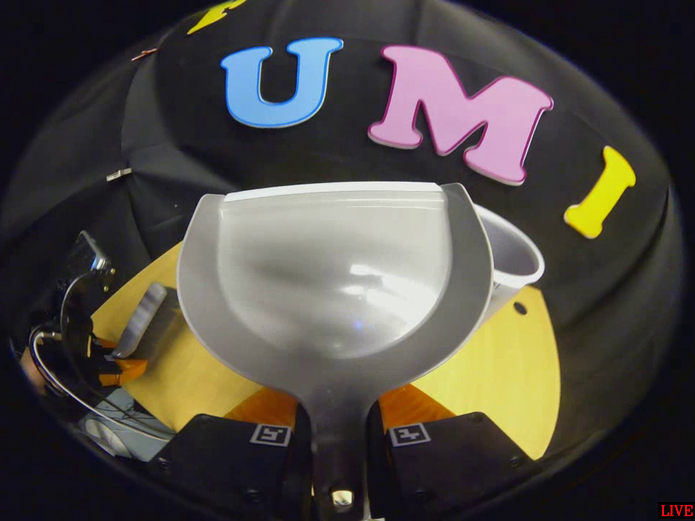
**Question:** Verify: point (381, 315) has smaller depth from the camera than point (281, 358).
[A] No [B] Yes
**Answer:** A

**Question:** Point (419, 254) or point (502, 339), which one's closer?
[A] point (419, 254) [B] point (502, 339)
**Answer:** A

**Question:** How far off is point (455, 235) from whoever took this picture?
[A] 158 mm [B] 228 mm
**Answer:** A

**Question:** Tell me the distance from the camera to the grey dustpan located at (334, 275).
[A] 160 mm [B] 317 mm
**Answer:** A

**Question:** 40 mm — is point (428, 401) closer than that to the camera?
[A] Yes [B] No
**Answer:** B

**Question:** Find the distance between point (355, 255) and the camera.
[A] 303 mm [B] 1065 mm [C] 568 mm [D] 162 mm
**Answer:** D

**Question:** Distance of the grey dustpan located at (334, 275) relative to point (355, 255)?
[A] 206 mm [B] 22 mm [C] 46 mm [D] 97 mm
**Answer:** B

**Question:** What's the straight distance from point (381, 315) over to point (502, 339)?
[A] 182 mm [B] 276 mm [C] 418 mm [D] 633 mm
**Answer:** C

